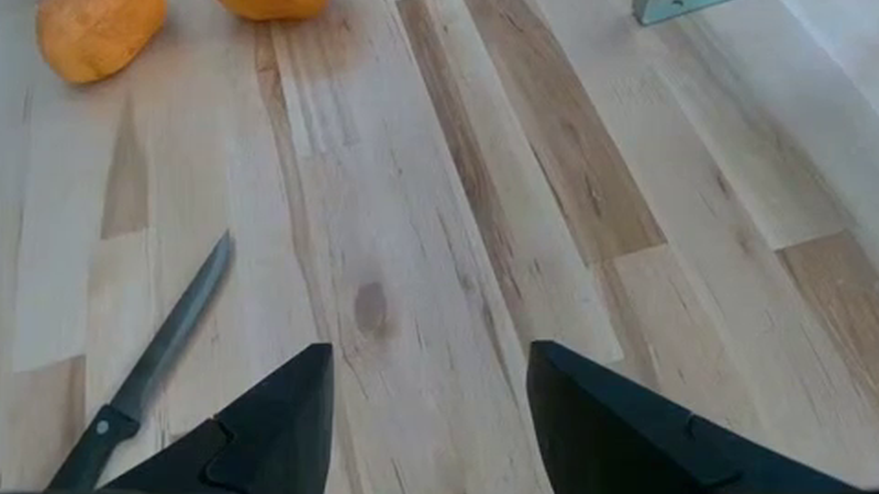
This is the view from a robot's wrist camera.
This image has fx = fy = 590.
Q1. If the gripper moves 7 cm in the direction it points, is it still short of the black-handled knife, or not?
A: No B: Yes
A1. B

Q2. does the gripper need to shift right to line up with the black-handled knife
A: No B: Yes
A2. A

